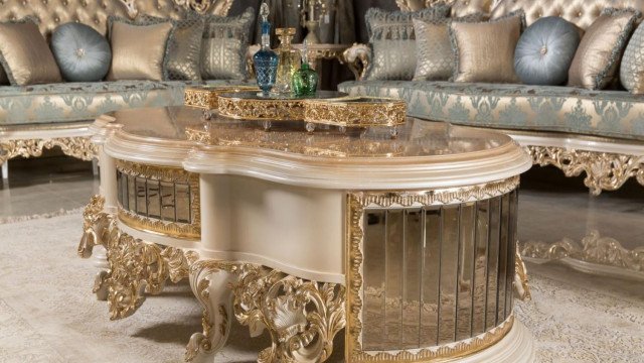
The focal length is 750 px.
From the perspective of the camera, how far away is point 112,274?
2.10 meters

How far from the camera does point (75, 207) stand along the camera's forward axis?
3578 millimetres

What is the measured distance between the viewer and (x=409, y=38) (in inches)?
178

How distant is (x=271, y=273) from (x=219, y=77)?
323 cm

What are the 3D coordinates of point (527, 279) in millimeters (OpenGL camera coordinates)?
(618, -295, -2250)

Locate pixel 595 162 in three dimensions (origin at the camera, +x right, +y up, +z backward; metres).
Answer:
(1.14, 0.08, -3.13)

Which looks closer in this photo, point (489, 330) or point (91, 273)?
point (489, 330)

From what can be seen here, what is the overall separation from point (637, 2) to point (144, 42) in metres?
2.74

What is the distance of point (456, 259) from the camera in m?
1.58

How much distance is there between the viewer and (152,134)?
78.8 inches

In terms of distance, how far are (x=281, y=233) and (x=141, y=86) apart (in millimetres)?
2779

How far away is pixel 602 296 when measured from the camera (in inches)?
90.6

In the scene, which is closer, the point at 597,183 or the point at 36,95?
the point at 597,183

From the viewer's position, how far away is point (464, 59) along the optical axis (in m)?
4.13

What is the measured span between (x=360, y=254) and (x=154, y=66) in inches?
127

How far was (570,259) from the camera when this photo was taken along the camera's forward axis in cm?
270

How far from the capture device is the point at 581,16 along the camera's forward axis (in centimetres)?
402

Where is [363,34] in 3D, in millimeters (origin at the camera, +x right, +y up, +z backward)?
(321, 1126, -5766)

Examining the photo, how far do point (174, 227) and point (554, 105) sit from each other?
2093 mm

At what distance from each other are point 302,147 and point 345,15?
13.7 ft

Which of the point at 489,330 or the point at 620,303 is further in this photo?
the point at 620,303

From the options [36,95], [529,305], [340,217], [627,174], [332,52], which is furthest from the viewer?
[332,52]

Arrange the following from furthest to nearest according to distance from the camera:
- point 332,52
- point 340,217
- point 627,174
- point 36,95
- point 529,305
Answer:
point 332,52, point 36,95, point 627,174, point 529,305, point 340,217
